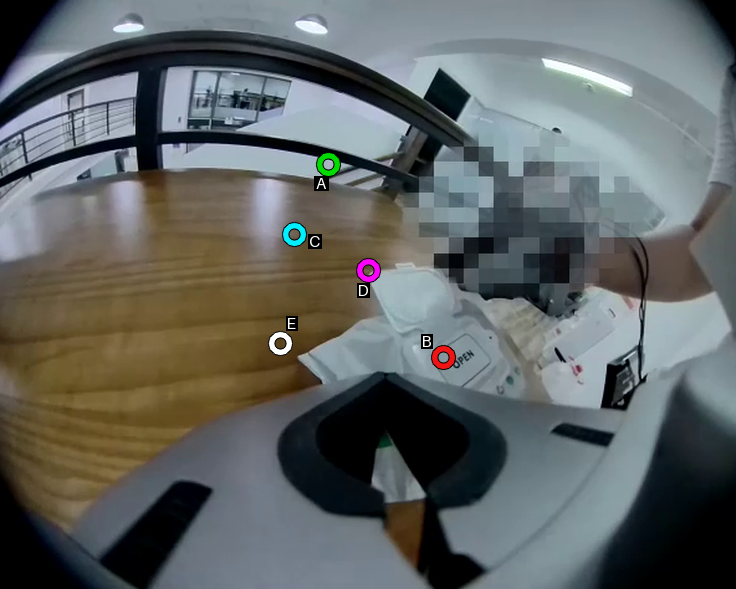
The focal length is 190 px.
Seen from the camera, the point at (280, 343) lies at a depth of 137 millimetres.
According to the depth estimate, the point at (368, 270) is 235 millimetres from the camera.
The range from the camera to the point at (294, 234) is 228 millimetres.
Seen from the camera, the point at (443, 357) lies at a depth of 132 millimetres.
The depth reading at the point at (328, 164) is 1656 millimetres.
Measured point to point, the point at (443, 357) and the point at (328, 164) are 2105 millimetres apart.
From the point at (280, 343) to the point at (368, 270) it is 138 millimetres.
